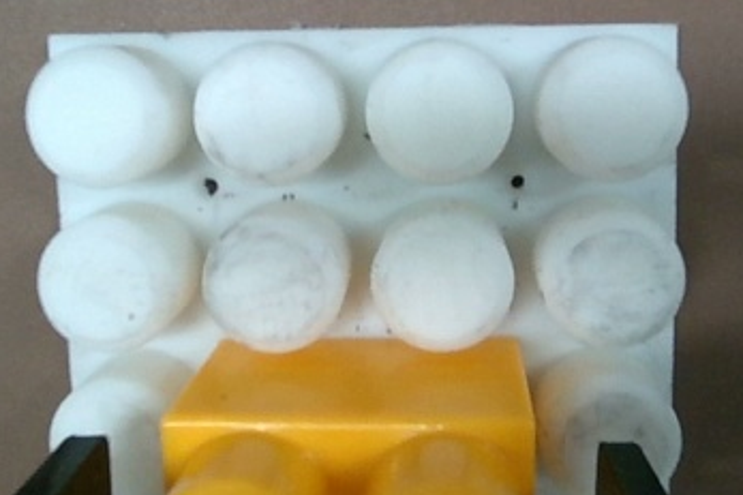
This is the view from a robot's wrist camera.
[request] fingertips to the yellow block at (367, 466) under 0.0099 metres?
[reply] no
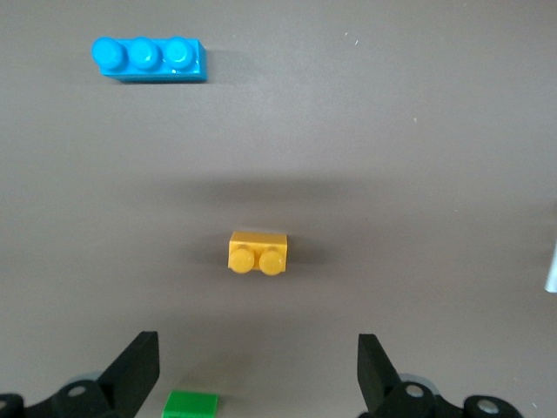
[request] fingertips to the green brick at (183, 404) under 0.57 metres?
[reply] yes
